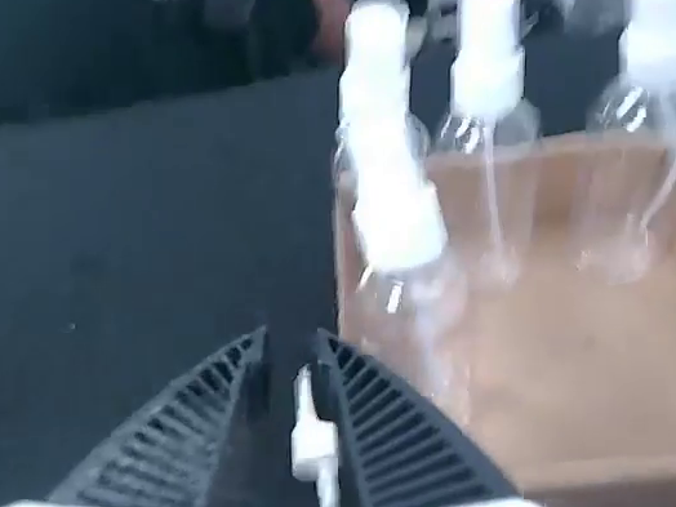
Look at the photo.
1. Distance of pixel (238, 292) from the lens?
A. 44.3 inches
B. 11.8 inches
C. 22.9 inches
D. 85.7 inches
B
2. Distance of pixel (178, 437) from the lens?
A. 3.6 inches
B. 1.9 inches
A
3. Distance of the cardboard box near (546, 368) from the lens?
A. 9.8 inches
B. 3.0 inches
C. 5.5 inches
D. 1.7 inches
A
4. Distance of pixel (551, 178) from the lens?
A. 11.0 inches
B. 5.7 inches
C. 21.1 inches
A
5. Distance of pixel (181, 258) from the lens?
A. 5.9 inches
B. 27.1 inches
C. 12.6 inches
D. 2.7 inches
C
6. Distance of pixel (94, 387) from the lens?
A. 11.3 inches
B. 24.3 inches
A
